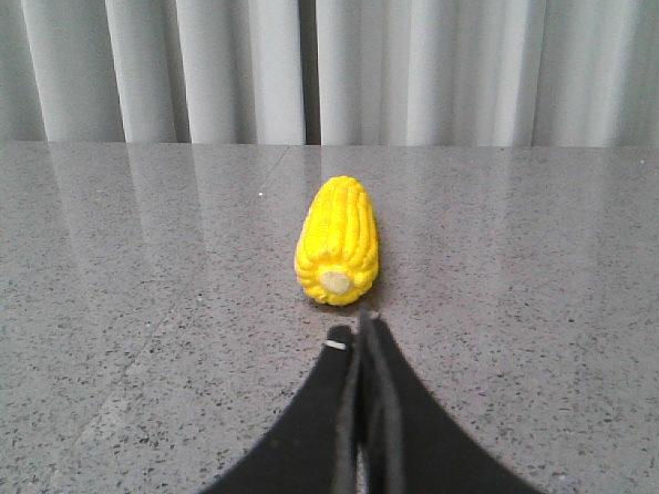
Query: tcp to the corn along the approach axis, how far
Use inches.
Result: 8 inches
Query: hmm, the corn... left of my hand or right?
Result: Left
